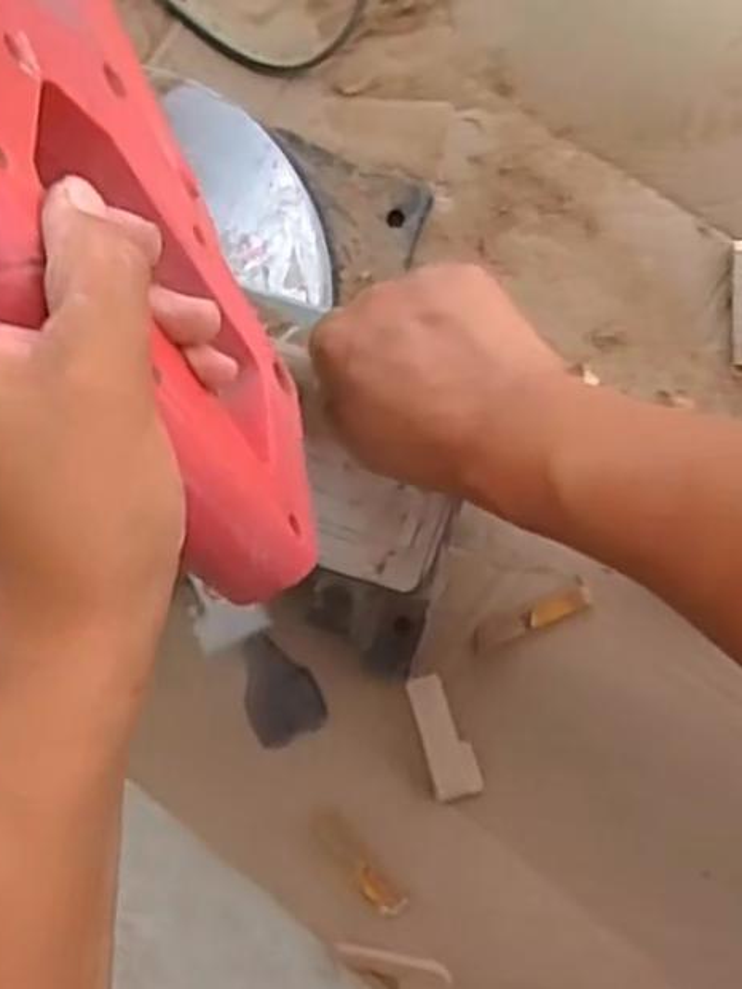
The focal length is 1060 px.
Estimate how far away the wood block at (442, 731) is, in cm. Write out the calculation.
Edge pixels: (427, 674), (462, 799)
Physical size ~ 7.3 cm
Apparent size = sqrt((462 - 427)**2 + (799 - 674)**2) = 130 px
Depth = focal length * physical size / apparent size = 1060 * 7.3 / 130 = 59.5 cm
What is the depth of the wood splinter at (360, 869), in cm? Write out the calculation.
Edge pixels: (316, 811), (399, 913)
Physical size ~ 7.5 cm
Apparent size = sqrt((399 - 316)**2 + (913 - 811)**2) = 132 px
Depth = focal length * physical size / apparent size = 1060 * 7.5 / 132 = 60.2 cm
